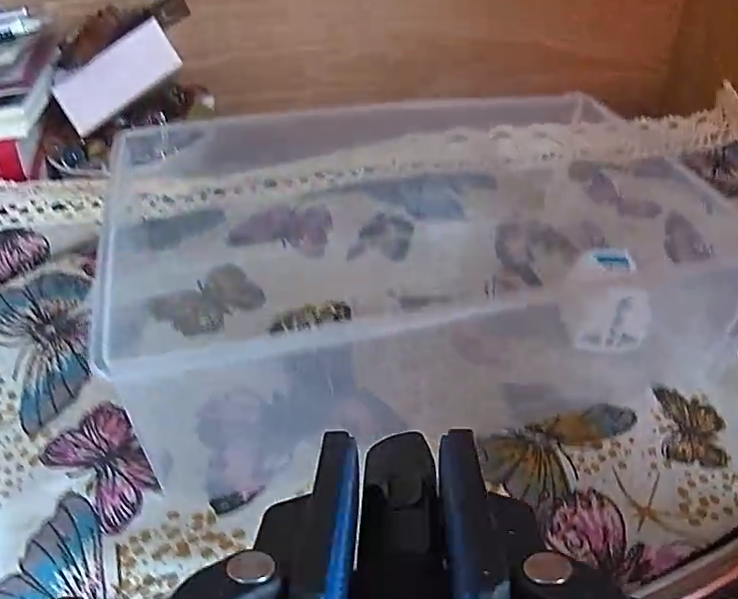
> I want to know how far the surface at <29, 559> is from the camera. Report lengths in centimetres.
17.4
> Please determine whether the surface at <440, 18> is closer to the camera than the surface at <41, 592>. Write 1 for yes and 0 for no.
0
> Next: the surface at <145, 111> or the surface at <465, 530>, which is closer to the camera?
surface at <465, 530>
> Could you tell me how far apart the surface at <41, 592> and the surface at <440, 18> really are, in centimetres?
42.4
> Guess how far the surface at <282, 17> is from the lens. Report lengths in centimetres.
38.2
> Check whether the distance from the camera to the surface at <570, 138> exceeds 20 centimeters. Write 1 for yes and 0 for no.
1
